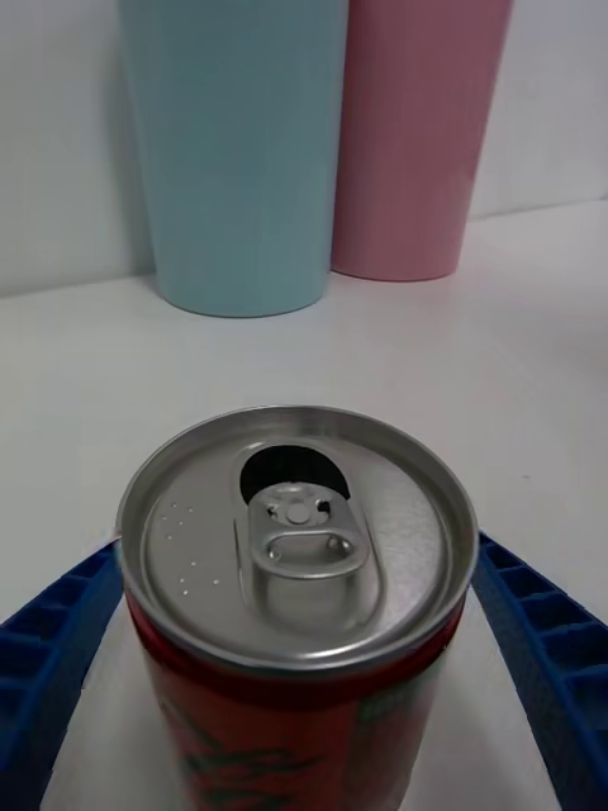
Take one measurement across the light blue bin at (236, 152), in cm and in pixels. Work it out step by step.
Physical size ~ 14.2 cm
Edge pixels: (141, 158), (336, 158)
Apparent size = 336 - 141 = 195 px
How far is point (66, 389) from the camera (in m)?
0.30
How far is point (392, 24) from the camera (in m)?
0.36
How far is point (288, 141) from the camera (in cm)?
33.3
